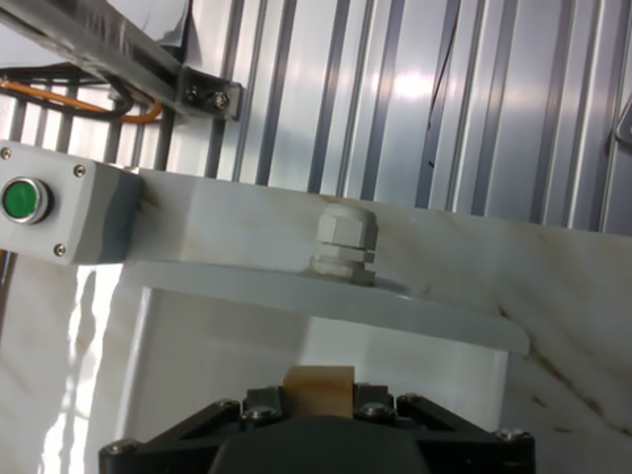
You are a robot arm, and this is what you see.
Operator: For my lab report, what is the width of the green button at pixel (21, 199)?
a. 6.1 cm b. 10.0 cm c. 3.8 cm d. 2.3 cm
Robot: d
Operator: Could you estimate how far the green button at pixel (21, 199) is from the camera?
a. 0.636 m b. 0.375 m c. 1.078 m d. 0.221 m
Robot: b
